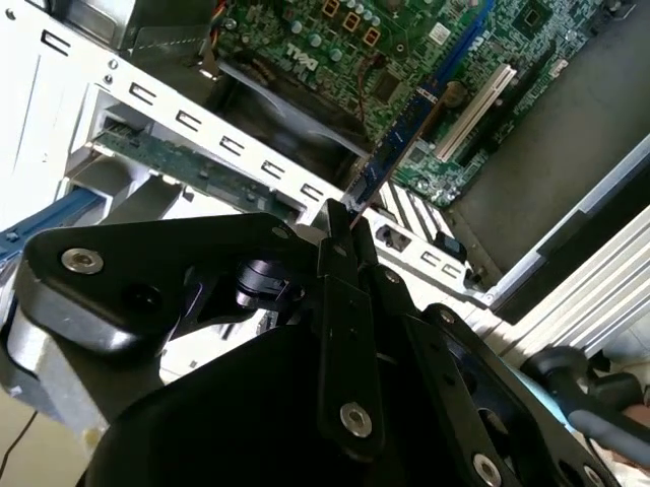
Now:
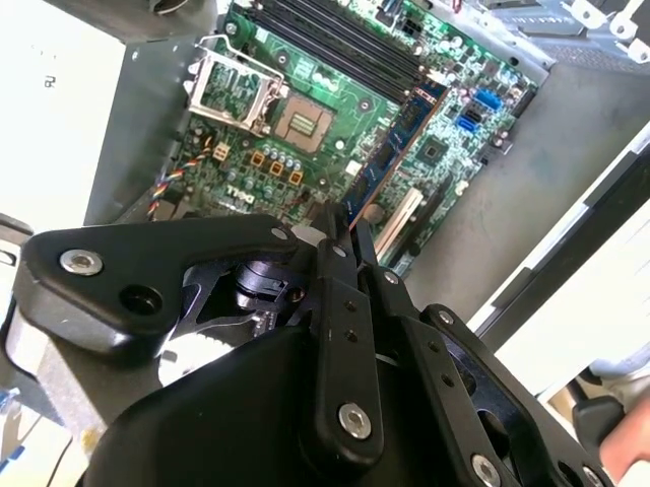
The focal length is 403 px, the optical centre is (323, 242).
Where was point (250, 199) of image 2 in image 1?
[312, 64]
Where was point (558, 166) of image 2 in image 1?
out of view
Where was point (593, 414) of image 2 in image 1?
[610, 391]
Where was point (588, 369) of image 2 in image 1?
[602, 351]
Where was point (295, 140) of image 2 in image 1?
out of view
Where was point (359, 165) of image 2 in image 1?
[445, 30]
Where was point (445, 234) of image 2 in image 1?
[533, 124]
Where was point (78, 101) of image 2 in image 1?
out of view
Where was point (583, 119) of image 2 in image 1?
out of view
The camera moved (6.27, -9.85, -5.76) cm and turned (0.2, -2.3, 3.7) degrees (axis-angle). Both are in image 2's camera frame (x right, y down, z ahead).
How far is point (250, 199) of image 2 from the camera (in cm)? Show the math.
Same point in image 1: (312, 64)
Lens distortion: small
Corrected for the turn = (312, 64) rotated by (-0.2, 2.3, -3.7) degrees = (317, 66)
Disparity in y = 66 - 199 = -133 px
Pixels from centre = 66 - 242 = -176 px
Depth = (focal length * move down - pixels from centre * move ahead) / disparity = (403 * (-9.85) - (-176) * (-5.76)) / (-133) = (-3969.55 - 1013.76) / (-133) = -4983.31 / (-133) = 37.5 cm
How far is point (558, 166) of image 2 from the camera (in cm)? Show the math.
Same point in image 1: out of view, so can't triangulate
Estimated depth ~ 27.4 cm
